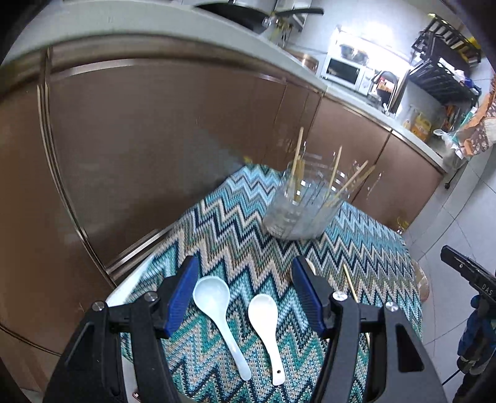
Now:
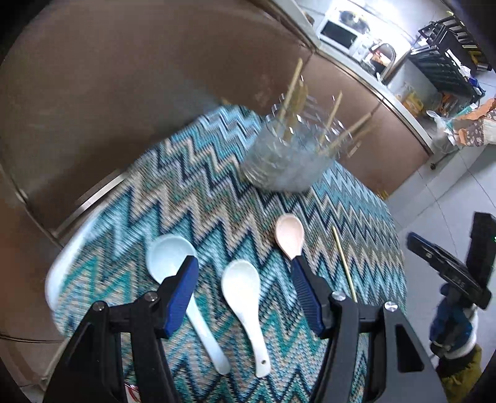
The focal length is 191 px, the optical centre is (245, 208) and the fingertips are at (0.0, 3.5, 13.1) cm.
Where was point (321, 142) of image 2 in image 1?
[326, 196]
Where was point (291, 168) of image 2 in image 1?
[302, 221]
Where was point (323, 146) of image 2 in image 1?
[327, 200]
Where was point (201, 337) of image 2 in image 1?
[230, 350]
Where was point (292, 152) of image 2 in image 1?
[301, 208]
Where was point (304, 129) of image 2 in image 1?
[308, 190]
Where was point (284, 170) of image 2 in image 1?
[296, 223]
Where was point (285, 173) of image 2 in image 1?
[298, 226]
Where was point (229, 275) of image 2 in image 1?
[253, 304]
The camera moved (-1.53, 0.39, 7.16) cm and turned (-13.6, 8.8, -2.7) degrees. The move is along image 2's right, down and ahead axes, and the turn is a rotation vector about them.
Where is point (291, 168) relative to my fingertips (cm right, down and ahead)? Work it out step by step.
Match in image 1: (302, 221)
Lens distortion: small
Without the rotation = (302, 221) rotated by (13.6, -8.8, 2.7) degrees = (272, 178)
Parallax in x = 272 − 291 = -19 px
Pixels from centre = 272 − 245 = 27 px
Depth = (focal length × move right − pixels from centre × move ahead) ÷ parallax = (191 × (-1.53) − 27 × 7.16) ÷ (-19) = (-292.23 − 193.32) ÷ (-19) = -485.55 ÷ (-19) = 25.6 cm
Right of the camera ≈ 6.4 cm
Down from the camera ≈ -5.6 cm
Offset = (right, down, depth) − fingertips = (6.4, -5.6, 25.6) − (0.0, 3.5, 13.1) = (6.4, -9.1, 12.5) cm
Between the fingers? no
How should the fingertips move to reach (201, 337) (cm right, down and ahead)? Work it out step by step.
Match in image 1: (230, 350)
Lens distortion: too large to triangulate
Depth by eye ≈ 14.2 cm
Right of the camera ≈ -4.1 cm
Down from the camera ≈ 11.8 cm
Offset = (right, down, depth) − fingertips = (-4.1, 11.8, 14.2) − (0.0, 3.5, 13.1) = (-4.1, 8.3, 1.1) cm
Between the fingers? no
